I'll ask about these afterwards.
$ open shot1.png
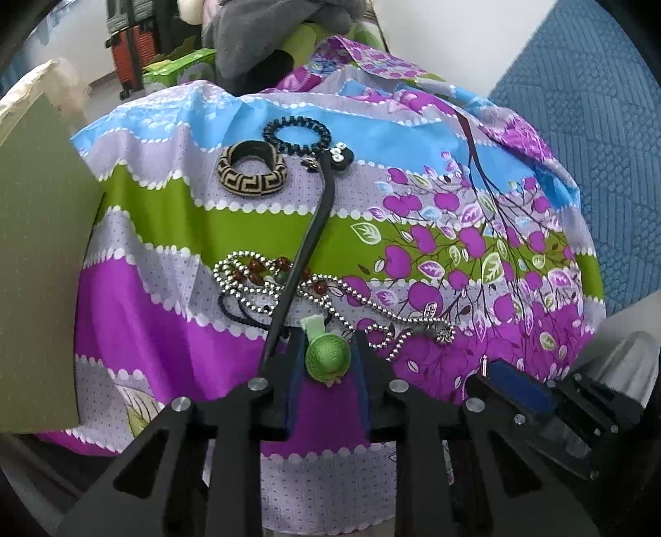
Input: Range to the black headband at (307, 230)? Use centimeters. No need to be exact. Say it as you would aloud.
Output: fifteen centimetres
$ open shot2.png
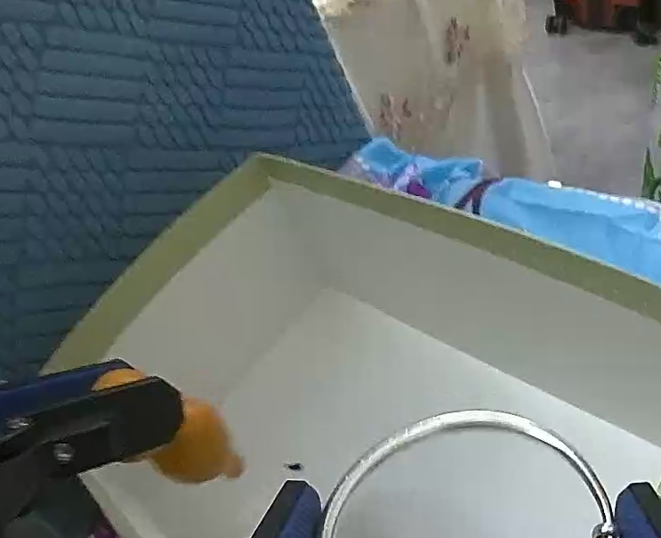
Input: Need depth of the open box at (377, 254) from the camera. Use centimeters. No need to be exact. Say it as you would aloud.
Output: twenty-seven centimetres
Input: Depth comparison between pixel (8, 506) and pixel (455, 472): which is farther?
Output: pixel (455, 472)
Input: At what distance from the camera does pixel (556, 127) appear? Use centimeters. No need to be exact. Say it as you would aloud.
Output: one hundred seven centimetres
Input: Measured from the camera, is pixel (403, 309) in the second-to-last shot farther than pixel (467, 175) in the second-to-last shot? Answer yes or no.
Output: no
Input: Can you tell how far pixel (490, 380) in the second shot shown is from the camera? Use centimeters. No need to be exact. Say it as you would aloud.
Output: twenty-six centimetres
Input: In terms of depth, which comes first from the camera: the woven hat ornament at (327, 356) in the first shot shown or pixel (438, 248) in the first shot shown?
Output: the woven hat ornament at (327, 356) in the first shot shown
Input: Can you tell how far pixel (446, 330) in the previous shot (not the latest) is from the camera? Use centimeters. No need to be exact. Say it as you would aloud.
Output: fifteen centimetres
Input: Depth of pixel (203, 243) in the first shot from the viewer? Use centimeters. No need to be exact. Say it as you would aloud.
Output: thirteen centimetres
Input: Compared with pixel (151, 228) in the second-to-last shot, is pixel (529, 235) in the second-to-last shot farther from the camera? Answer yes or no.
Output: yes
